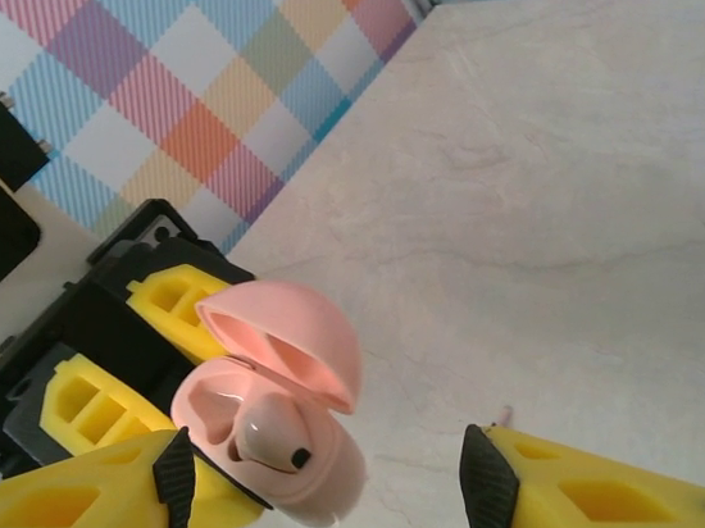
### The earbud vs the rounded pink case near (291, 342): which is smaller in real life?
The earbud

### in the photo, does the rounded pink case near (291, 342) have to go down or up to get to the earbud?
Down

